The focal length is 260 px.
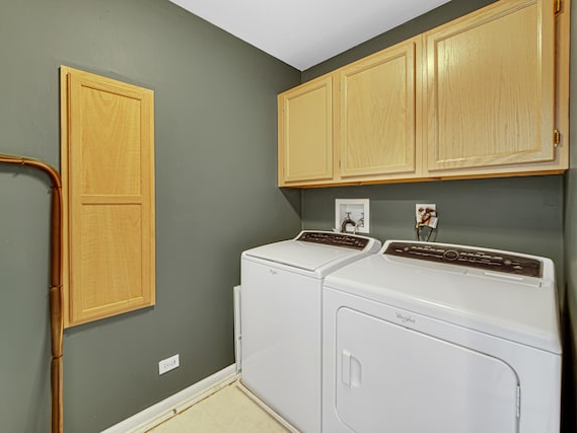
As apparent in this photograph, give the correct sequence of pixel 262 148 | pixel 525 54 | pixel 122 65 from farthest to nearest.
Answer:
1. pixel 262 148
2. pixel 122 65
3. pixel 525 54

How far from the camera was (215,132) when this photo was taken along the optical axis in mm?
1817

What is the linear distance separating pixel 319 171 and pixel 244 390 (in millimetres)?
1638

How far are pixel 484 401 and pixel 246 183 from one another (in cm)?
176

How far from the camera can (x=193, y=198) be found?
67.4 inches

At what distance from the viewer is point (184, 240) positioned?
168cm

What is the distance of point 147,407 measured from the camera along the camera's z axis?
1.55 m

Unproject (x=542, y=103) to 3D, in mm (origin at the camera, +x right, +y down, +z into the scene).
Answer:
(1083, -481, 1092)

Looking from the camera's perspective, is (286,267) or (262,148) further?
(262,148)

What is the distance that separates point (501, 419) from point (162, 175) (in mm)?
1853

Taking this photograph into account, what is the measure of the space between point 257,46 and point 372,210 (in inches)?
62.4

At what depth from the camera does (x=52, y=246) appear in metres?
1.21

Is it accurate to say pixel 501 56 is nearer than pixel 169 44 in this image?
Yes

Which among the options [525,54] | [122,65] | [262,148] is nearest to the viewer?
[525,54]

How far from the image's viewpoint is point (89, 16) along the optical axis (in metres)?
1.31

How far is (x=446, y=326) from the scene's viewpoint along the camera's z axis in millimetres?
905

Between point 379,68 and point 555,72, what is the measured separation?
811mm

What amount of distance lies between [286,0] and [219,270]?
1.80 metres

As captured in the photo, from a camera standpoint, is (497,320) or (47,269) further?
(47,269)

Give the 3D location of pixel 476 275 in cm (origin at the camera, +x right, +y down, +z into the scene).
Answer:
(86, 27, 118)

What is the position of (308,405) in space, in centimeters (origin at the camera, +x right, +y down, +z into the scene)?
(11, 101, 137)

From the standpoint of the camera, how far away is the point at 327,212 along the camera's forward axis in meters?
2.29

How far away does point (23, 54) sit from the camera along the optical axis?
44.9 inches
